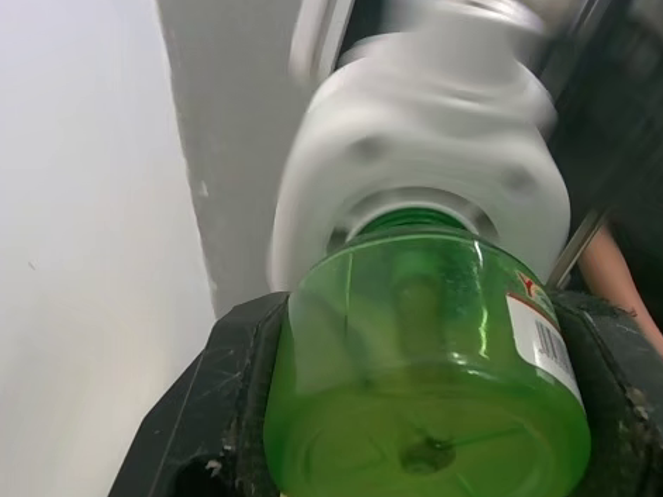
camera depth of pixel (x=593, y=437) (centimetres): 7.2
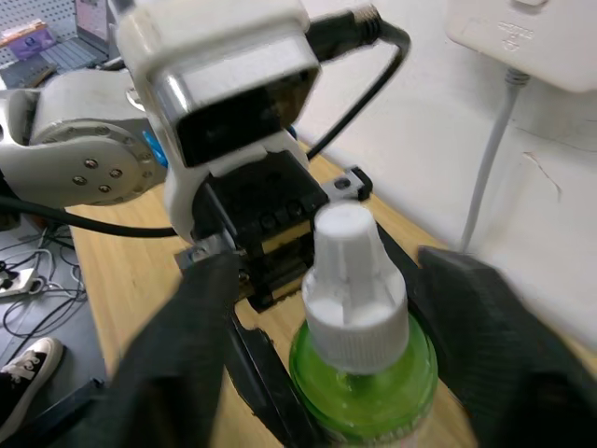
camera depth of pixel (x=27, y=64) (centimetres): 90.8
